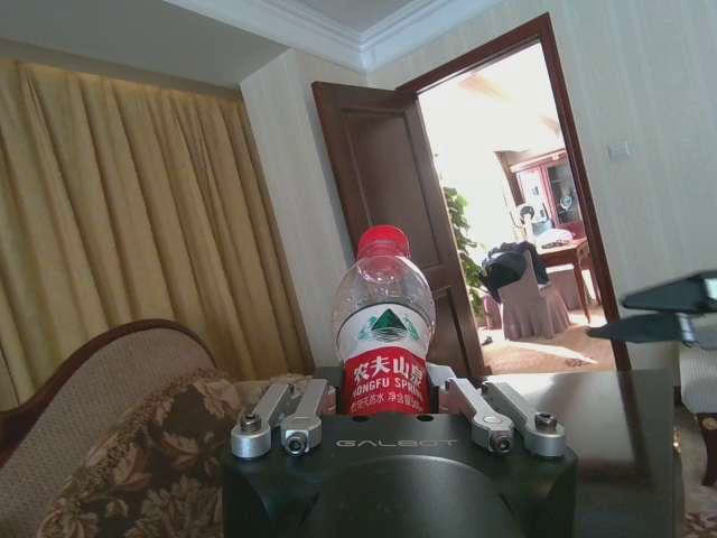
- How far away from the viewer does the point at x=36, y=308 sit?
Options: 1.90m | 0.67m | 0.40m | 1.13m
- 1.90m
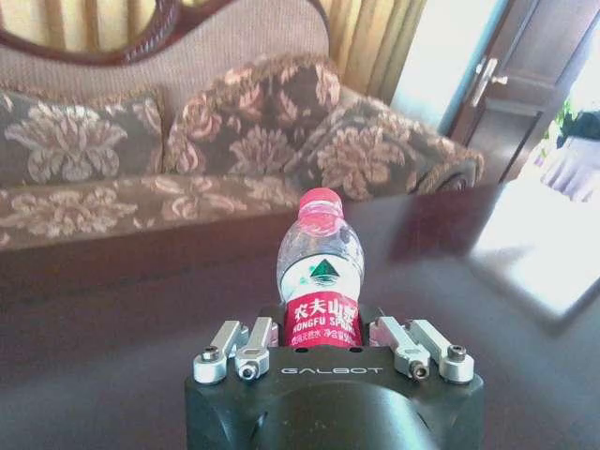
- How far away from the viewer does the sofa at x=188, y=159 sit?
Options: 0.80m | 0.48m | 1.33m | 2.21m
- 1.33m
